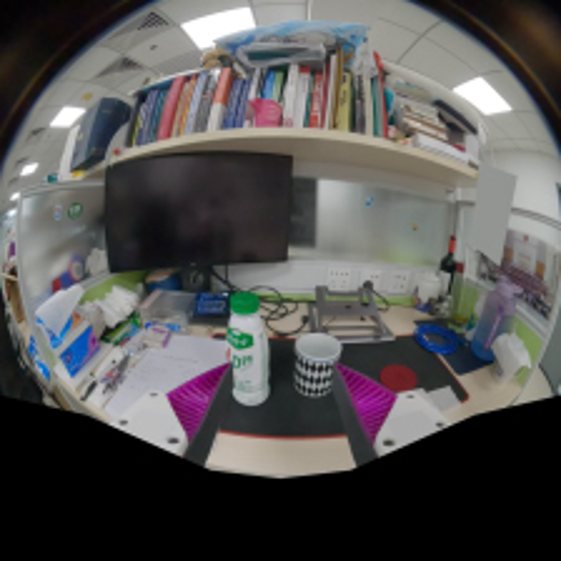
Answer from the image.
Prompt: Do you think the white bottle or the short cup is closer to the camera?
Response: The white bottle.

Prompt: The shelf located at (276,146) — depth? Round it. Don't use digits.
Response: Forty-eight centimetres.

Prompt: I need the width of the white bottle. Round it. Don't use digits.
Response: Five centimetres.

Prompt: Measure the shelf to the large dark monitor located at (199,214), straight line. Round it. Don't use digits.
Response: Twenty-seven centimetres.

